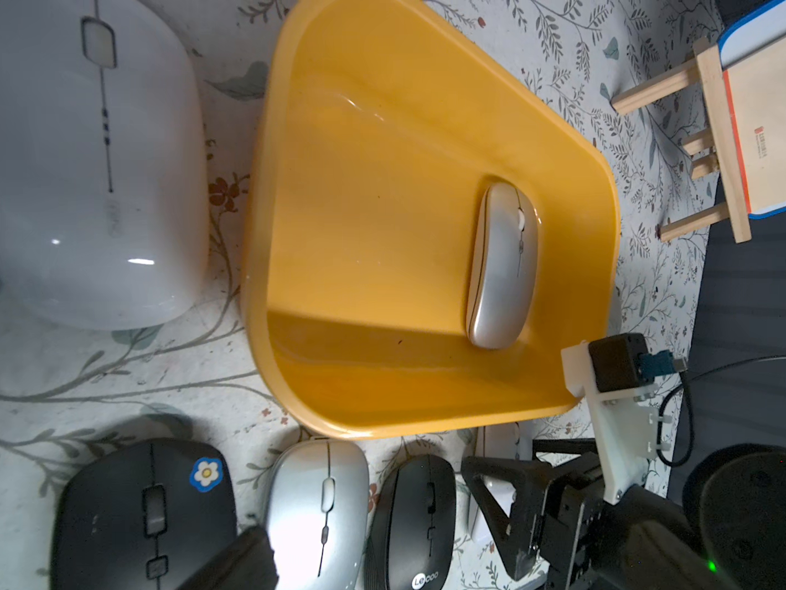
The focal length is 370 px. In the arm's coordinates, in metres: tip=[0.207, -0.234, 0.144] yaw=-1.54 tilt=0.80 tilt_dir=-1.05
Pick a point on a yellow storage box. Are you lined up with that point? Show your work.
Yellow storage box: pixel (377, 190)
Spot straight below the gripper: (277, 414)
Gap right in the image ≈ 0.056 m
Gap up in the image ≈ 0.109 m
Image right, in the arm's axes = (cos(yaw), sin(yaw)) = (cos(-1.54), sin(-1.54)) = (0.031, -1.000)
Image up, in the arm's axes = (-sin(yaw), cos(yaw)) = (1.000, 0.031)
Move = gap right * image right + gap up * image up = 0.056 * (0.031, -1.000) + 0.109 * (1.000, 0.031) = (0.111, -0.053) m
Goal = tip + move = (0.207, -0.234) + (0.111, -0.053) = (0.318, -0.287) m
Length of the move = sqrt(0.111^2 + (-0.053)^2) = 0.123 m
Lined up (within 0.02 m)? 0.123 >= 0.02, so no
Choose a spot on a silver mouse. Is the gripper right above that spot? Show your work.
Silver mouse: pixel (503, 264)
Spot straight below the gripper: (277, 414)
Gap right in the image ≈ 0.139 m
Gap up in the image ≈ 0.073 m
Image right, in the arm's axes = (cos(yaw), sin(yaw)) = (cos(-1.54), sin(-1.54)) = (0.031, -1.000)
Image up, in the arm's axes = (-sin(yaw), cos(yaw)) = (1.000, 0.031)
Move = gap right * image right + gap up * image up = 0.139 * (0.031, -1.000) + 0.073 * (1.000, 0.031) = (0.077, -0.137) m
Goal = tip + move = (0.207, -0.234) + (0.077, -0.137) = (0.284, -0.371) m
Length of the move = sqrt(0.077^2 + (-0.137)^2) = 0.157 m
Lined up (within 0.02 m)? 0.157 >= 0.02, so no
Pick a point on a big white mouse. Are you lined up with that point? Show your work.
Big white mouse: pixel (84, 162)
Spot straight below the gripper: (277, 414)
Gap right in the image ≈ -0.061 m
Gap up in the image ≈ 0.097 m
Image right, in the arm's axes = (cos(yaw), sin(yaw)) = (cos(-1.54), sin(-1.54)) = (0.031, -1.000)
Image up, in the arm's axes = (-sin(yaw), cos(yaw)) = (1.000, 0.031)
Move = gap right * image right + gap up * image up = -0.061 * (0.031, -1.000) + 0.097 * (1.000, 0.031) = (0.095, 0.064) m
Goal = tip + move = (0.207, -0.234) + (0.095, 0.064) = (0.302, -0.170) m
Length of the move = sqrt(0.095^2 + 0.064^2) = 0.115 m
Lined up (within 0.02 m)? 0.115 >= 0.02, so no
